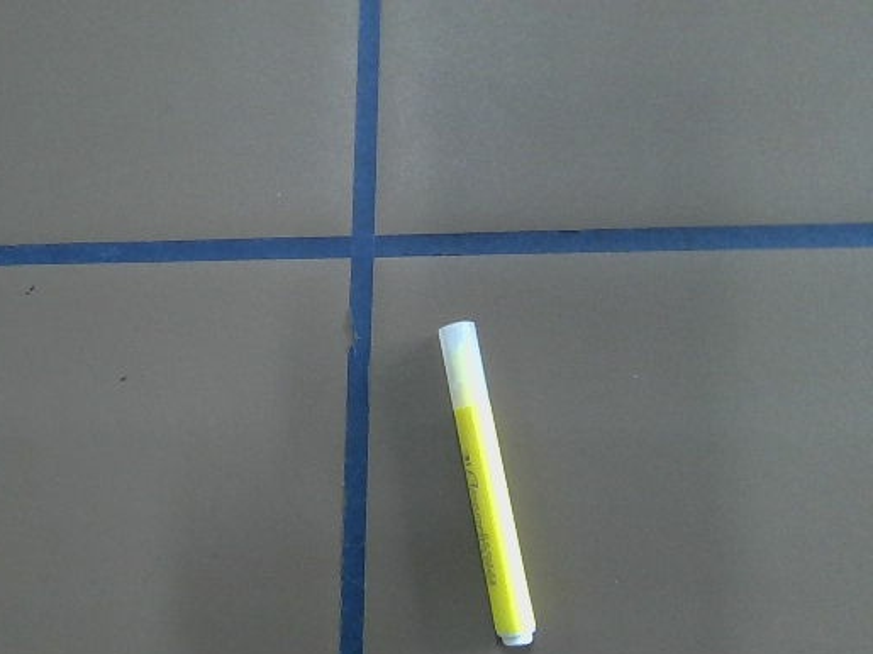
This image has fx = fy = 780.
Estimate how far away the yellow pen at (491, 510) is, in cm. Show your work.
Physical size ≈ 13.2 cm
Edges: (454, 324), (519, 645)
Apparent size = √((519 - 454)² + (645 - 324)²) = 328 px
Distance = focal length · physical size / apparent size = 780 · 13.2 / 328 = 31.4 cm
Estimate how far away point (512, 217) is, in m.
0.342
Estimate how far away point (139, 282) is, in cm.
36.7
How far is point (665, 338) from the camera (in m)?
0.326
